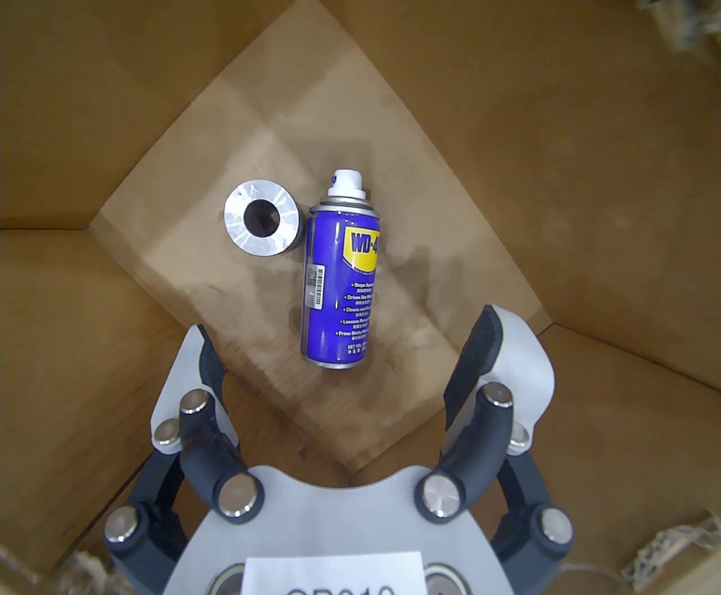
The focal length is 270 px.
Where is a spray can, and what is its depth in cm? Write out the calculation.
Pixel: (344, 226)
Opposite edges: (331, 368), (348, 169)
Size in the image = sqrt((348 - 331)^2 + (368 - 169)^2) = 200 px
True size: about 11.2 cm
Distance from the camera = focal length * true size / size in the image = 270 * 11.2 / 200 = 15.1 cm
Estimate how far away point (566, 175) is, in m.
0.111
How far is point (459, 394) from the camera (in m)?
0.090
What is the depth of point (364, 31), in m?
0.149
